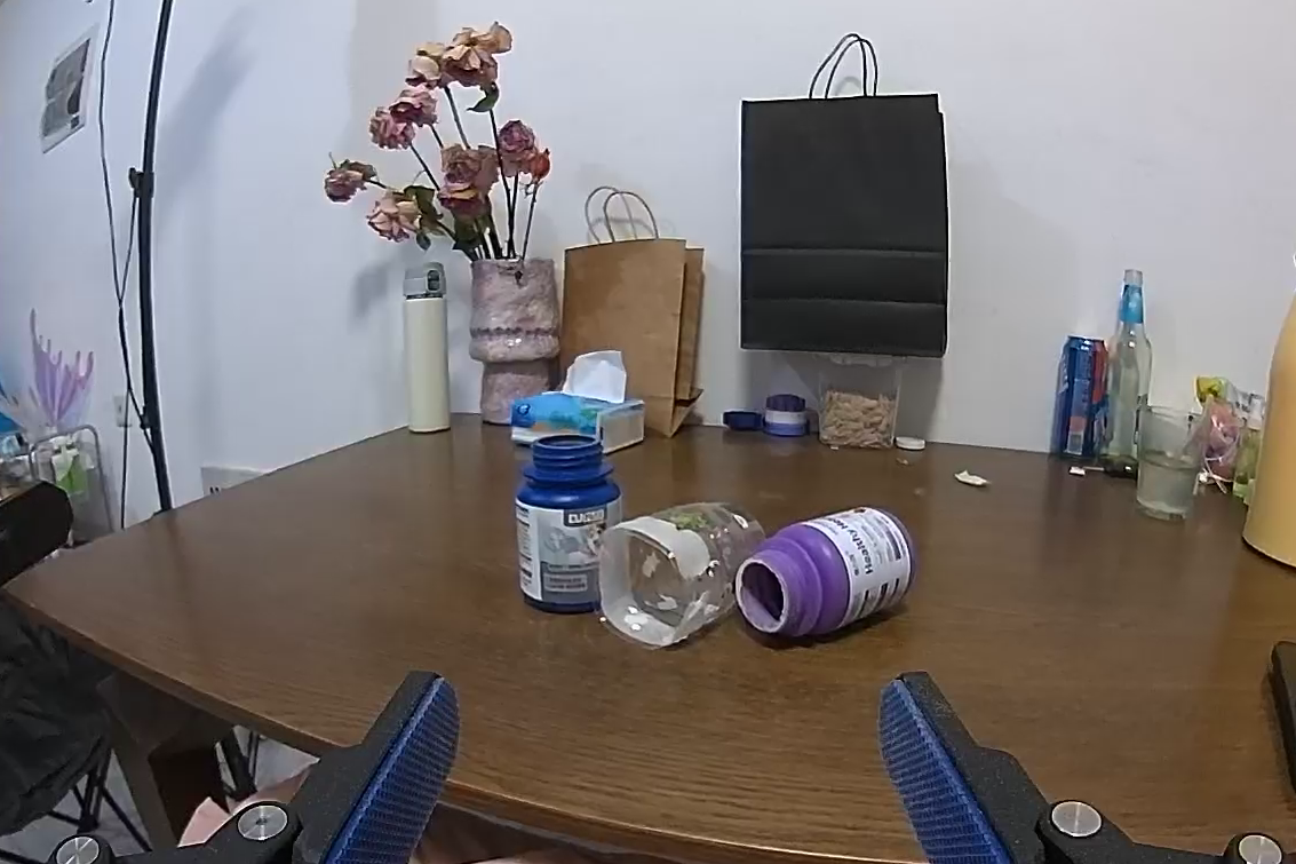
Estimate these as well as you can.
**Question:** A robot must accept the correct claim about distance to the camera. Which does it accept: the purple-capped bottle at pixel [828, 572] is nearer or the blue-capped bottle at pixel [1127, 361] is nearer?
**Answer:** The purple-capped bottle is nearer

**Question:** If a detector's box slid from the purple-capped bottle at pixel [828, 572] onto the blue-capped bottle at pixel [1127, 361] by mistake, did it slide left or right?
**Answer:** Right

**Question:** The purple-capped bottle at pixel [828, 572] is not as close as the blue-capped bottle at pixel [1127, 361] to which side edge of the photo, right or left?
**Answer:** Right

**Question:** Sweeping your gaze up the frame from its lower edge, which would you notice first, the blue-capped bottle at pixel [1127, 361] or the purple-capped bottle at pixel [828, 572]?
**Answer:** The purple-capped bottle

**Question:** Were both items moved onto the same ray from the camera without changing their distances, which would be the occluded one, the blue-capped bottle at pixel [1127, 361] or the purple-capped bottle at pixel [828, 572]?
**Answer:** The blue-capped bottle

